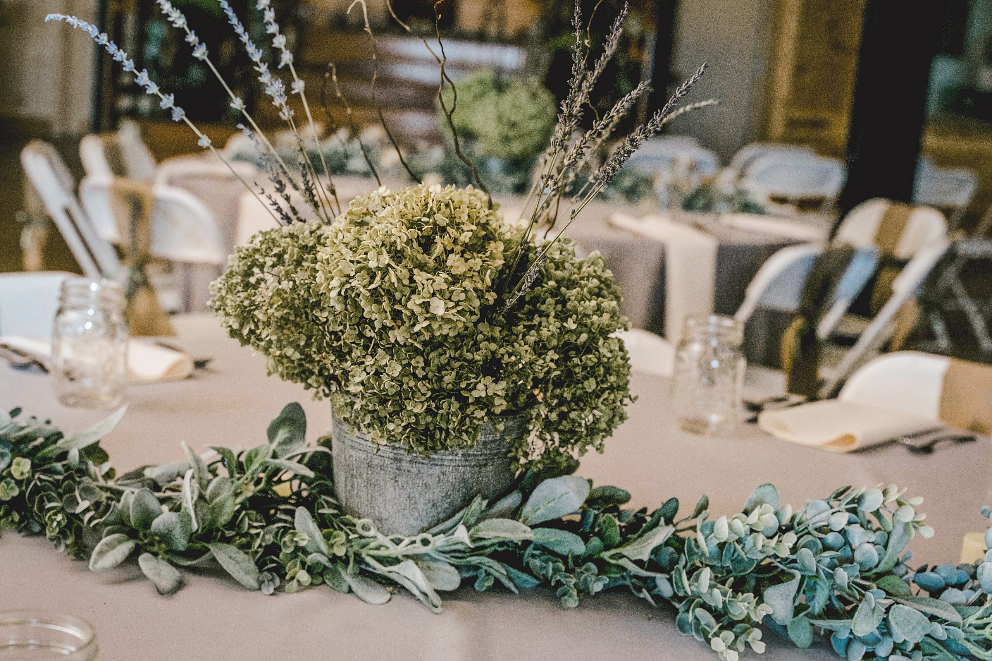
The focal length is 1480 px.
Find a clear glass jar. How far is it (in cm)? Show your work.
Pixel: (90, 344)
Edge pixels: (89, 407), (90, 279)
Size in the image = sqrt((90 - 89)^2 + (407 - 279)^2) = 128 px
Physical size ≈ 13.5 cm
Depth = focal length * physical size / size in the image = 1480 * 13.5 / 128 = 156.1 cm
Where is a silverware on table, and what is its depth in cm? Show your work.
Pixel: (932, 440)
Edge pixels: (892, 441), (974, 435)
Size in the image = sqrt((974 - 892)^2 + (441 - 435)^2) = 82 px
Physical size ≈ 9.1 cm
Depth = focal length * physical size / size in the image = 1480 * 9.1 / 82 = 164.2 cm
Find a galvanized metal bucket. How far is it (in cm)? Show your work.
Pixel: (419, 478)
Edge pixels: (335, 486), (512, 466)
Size in the image = sqrt((512 - 335)^2 + (486 - 466)^2) = 178 px
Physical size ≈ 14.1 cm
Depth = focal length * physical size / size in the image = 1480 * 14.1 / 178 = 117.2 cm
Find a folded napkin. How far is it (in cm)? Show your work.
Pixel: (841, 425)
Edge pixels: (758, 423), (941, 425)
Size in the image = sqrt((941 - 758)^2 + (425 - 423)^2) = 183 px
Physical size ≈ 20.2 cm
Depth = focal length * physical size / size in the image = 1480 * 20.2 / 183 = 163.4 cm
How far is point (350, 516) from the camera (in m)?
1.19
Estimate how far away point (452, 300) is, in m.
1.11
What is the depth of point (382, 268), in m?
1.11
